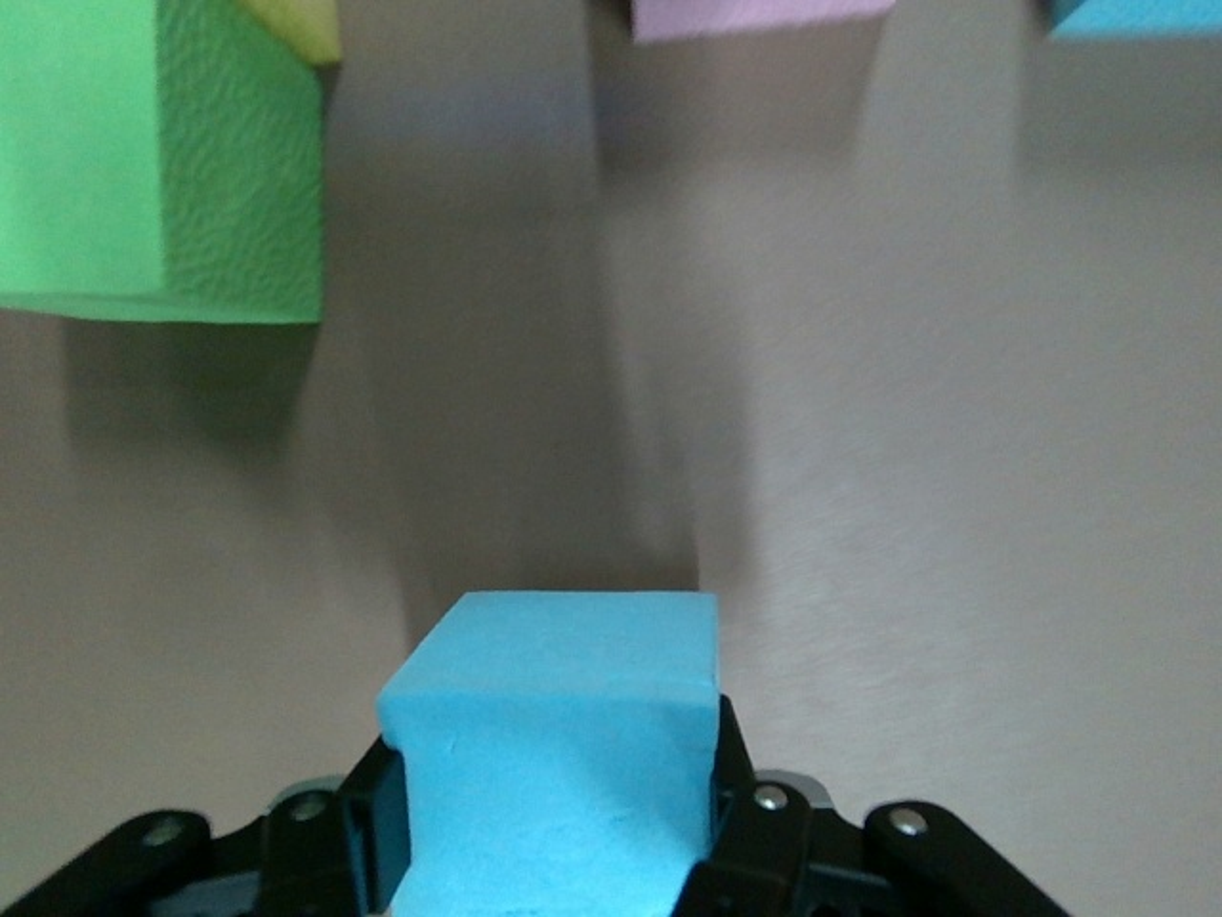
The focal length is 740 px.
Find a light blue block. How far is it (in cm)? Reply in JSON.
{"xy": [548, 717], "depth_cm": 12.5}
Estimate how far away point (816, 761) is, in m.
0.195
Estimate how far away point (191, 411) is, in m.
0.194
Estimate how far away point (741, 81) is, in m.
0.177
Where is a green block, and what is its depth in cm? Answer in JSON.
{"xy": [163, 123], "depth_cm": 12.9}
